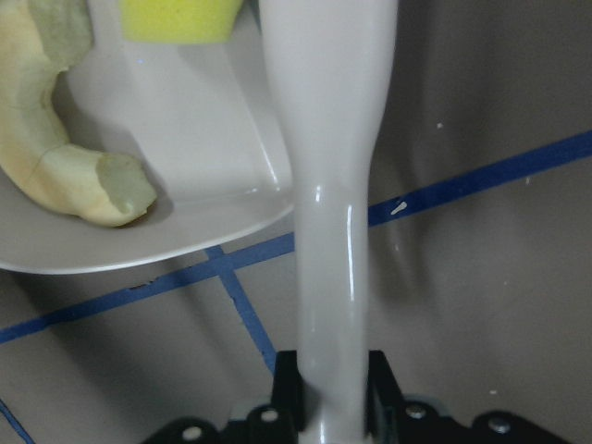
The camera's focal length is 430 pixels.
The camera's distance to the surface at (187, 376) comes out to 26.7 centimetres.
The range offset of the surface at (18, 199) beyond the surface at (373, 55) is 9.9 centimetres.
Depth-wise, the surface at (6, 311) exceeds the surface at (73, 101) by 7.6 centimetres.
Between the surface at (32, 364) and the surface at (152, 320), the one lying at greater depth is the surface at (32, 364).
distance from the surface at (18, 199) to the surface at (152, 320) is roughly 9.7 centimetres
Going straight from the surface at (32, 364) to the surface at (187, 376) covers 12.1 centimetres.
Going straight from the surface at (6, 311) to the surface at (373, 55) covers 29.0 centimetres.
